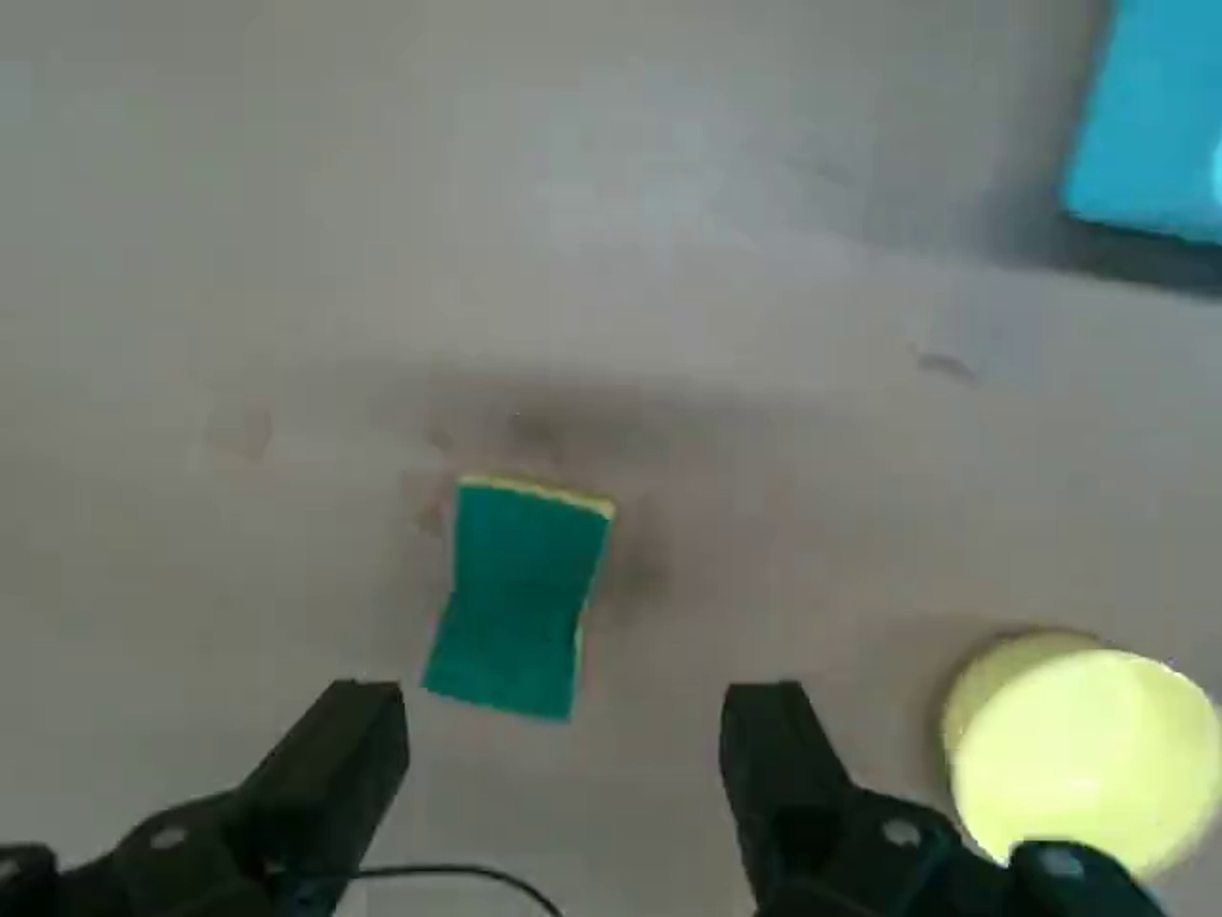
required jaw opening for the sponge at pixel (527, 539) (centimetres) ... 6.0
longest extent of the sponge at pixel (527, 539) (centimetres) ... 10.4
